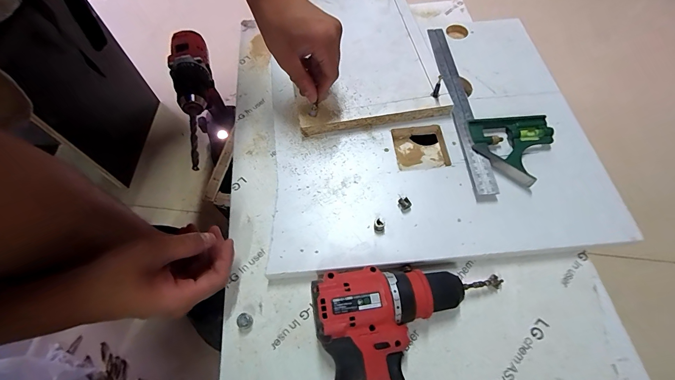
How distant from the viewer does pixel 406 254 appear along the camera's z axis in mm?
344

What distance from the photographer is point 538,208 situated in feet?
1.20

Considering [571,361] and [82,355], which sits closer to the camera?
[571,361]

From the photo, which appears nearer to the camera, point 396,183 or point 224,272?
point 224,272

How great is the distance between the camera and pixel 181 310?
11.27 inches

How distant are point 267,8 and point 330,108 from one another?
13.5cm

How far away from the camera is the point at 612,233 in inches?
13.43

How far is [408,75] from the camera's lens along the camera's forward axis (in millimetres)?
443

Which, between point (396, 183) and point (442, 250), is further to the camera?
point (396, 183)

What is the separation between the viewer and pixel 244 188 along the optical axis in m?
0.41

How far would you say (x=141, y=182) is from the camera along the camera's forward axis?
0.66 meters

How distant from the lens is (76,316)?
0.27 metres

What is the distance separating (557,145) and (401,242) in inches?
9.34

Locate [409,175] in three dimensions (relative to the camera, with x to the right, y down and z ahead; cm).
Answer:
(8.8, -1.7, 39.1)

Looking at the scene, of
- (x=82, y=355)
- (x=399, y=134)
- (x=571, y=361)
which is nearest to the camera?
(x=571, y=361)

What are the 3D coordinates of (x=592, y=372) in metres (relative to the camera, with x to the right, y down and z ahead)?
(0.241, 0.172, 0.299)

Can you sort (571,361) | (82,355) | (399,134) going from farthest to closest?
(82,355), (399,134), (571,361)

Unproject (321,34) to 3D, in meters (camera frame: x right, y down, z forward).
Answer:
(-0.017, -0.167, 0.340)

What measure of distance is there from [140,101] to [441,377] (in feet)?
2.31

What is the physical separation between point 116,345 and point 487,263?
580 millimetres

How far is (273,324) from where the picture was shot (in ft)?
1.10

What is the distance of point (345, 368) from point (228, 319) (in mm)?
137

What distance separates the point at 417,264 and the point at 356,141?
174mm
